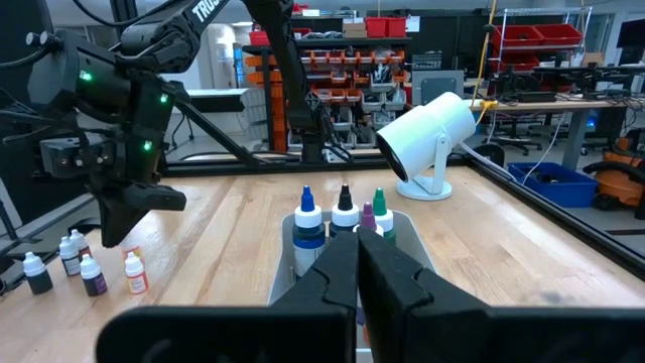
camera range to pixel [608, 256]: 16 inches
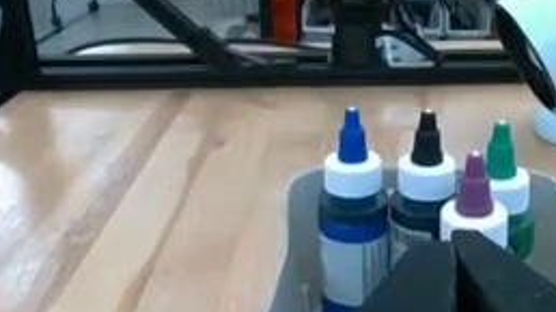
camera range to pixel [240, 158]: 23 inches
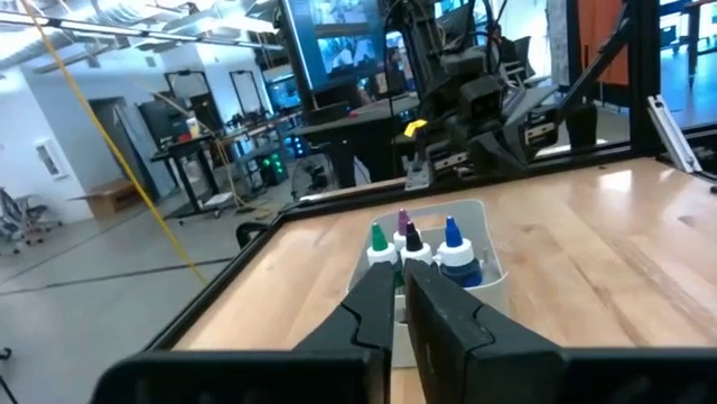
camera range to pixel [20, 34]: 186 inches
